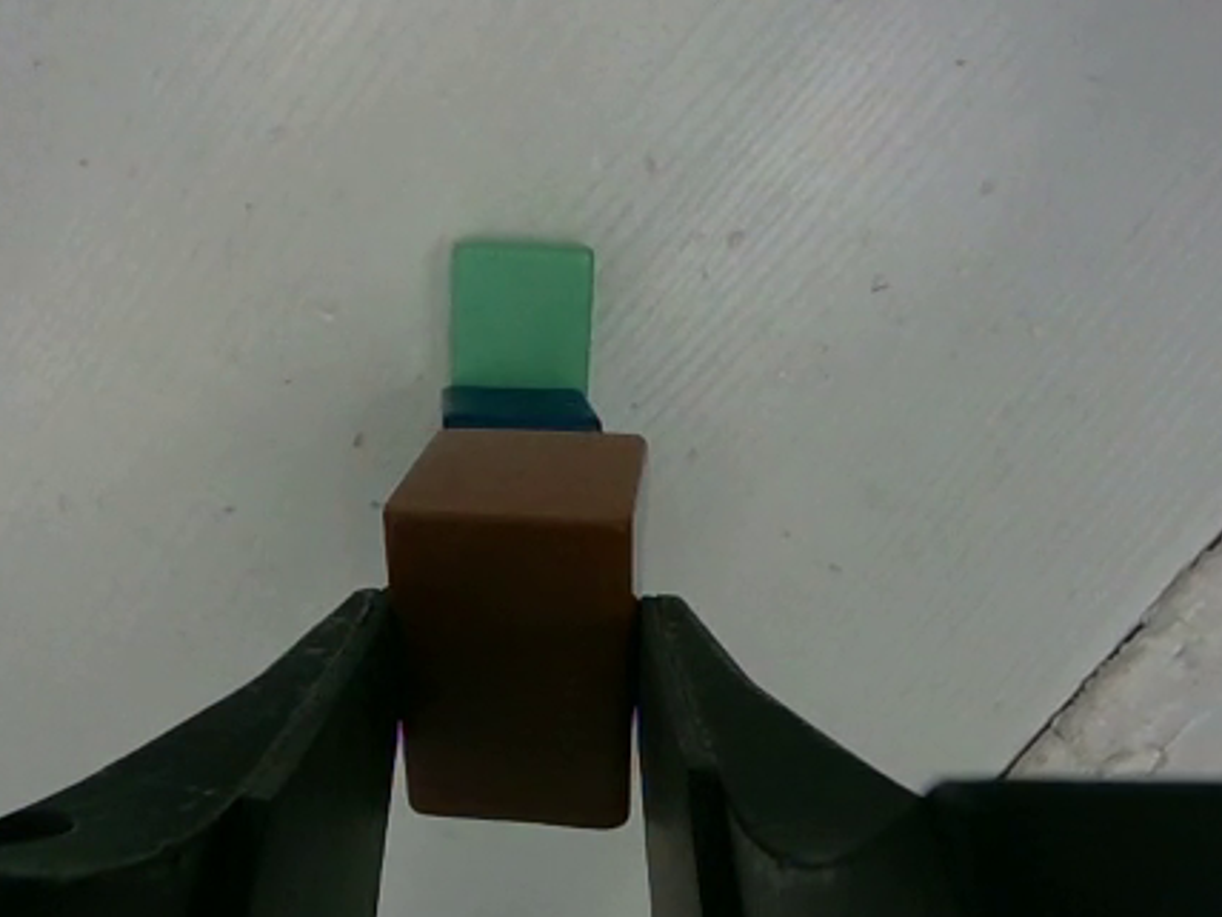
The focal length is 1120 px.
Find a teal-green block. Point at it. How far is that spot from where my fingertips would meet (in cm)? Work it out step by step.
Where the fingertips would meet: at (507, 669), depth ≈ 14.8 cm
Teal-green block: at (523, 298), depth ≈ 23.7 cm
Ahead = object depth − fingertip depth = 23.7 − 14.8 = 8.9 cm
Right of the fingertips ≈ -0.1 cm
Down from the fingertips ≈ -6.4 cm
Straight-line distance = √(ahead² + right² + down²) = √(8.9² + (-0.1)² + (-6.4)²) = 11.0 cm
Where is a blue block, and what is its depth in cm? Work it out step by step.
Location: (472, 407)
Opposite edges: (443, 406), (591, 411)
Apparent size = √((591 − 443)² + (411 − 406)²) = 148 px
Physical size ≈ 3.1 cm
Distance = focal length × physical size ÷ apparent size = 1120 × 3.1 ÷ 148 = 23.5 cm
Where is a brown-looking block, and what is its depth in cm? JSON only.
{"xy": [509, 521], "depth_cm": 13.3}
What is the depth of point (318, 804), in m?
0.099
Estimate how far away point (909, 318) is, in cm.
26.0
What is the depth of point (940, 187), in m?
0.252
